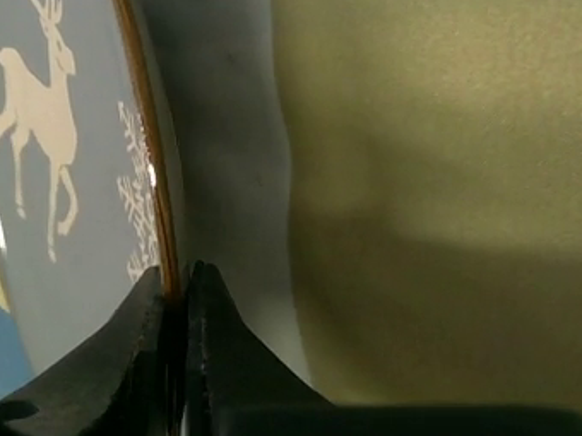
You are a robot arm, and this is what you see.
What's the range from the camera to point x=362, y=241 in centimeters?
Answer:
14.3
What is the direct line distance between point x=320, y=94 and point x=40, y=392 in centimeters?
Answer:
8.4
Please tell me the depth of point x=560, y=305 as seen from the camera. Give it in centimeters.
Answer:
11.4
Estimate the distance between the camera and point x=320, y=94. Give it in centimeters.
Answer:
13.9
Guess how far point x=490, y=238 is from the lens. Give it in centimeters.
Answer:
12.0
Checking: how far is point x=314, y=209 from my camera right now in centimeters?
Answer:
15.0
Find the difference in distance from the camera, point x=307, y=69 versus point x=40, y=392. Give it in centimeters.
Answer:
6.2
